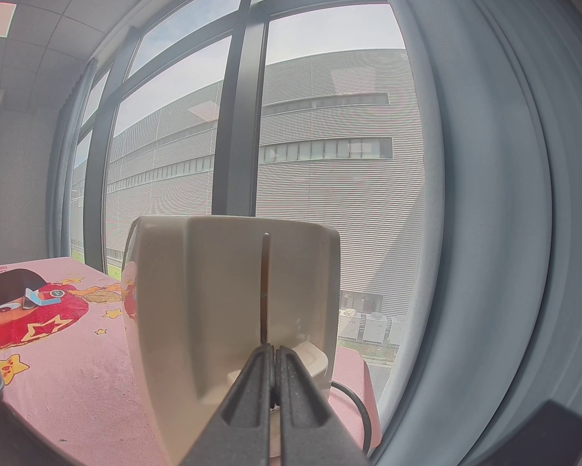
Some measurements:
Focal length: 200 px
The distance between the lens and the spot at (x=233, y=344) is 7.8 cm.
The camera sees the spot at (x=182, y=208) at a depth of 80.7 cm.
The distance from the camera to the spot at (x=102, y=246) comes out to 115.2 cm.
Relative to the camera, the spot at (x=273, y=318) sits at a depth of 9.1 cm.
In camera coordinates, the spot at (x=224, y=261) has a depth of 7.7 cm.
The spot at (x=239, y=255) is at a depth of 8.1 cm.
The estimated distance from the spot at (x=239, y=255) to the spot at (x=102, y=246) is 179.1 cm.
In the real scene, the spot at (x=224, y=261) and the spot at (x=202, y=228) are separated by 1.6 cm, point to point.
